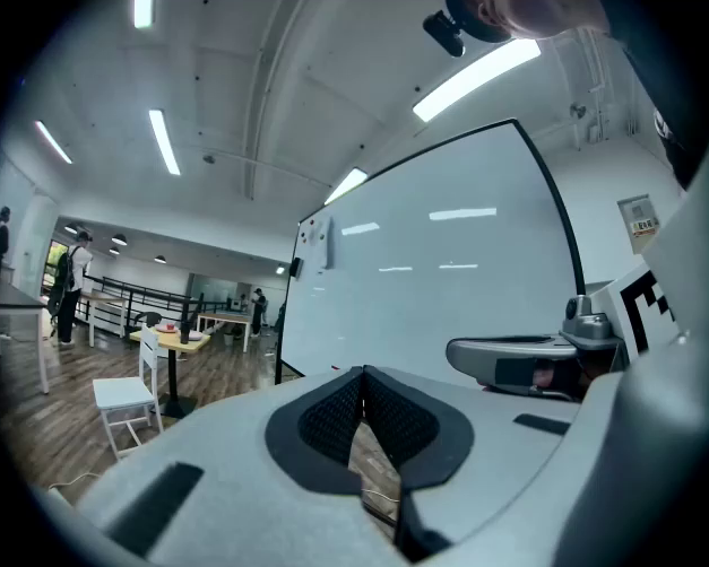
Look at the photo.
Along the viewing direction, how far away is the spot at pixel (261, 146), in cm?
202.0 cm
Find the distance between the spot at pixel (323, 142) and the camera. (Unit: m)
2.064 m
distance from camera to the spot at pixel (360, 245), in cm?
63.2 cm
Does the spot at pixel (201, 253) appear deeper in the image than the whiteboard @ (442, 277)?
Yes
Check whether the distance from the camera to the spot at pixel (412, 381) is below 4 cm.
No
